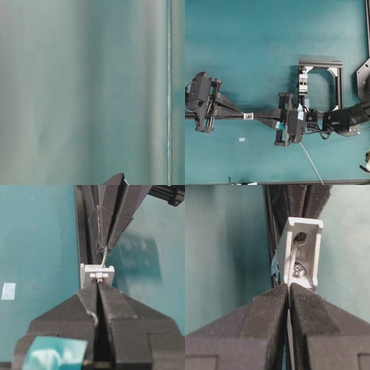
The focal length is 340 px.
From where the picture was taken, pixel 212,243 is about nine inches away.
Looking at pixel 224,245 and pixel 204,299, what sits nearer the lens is pixel 204,299.
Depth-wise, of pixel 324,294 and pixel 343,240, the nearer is pixel 324,294.
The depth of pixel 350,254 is ten inches.
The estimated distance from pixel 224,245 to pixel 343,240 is four inches.
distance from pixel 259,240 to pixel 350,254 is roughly three inches
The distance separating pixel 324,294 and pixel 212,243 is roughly three inches.
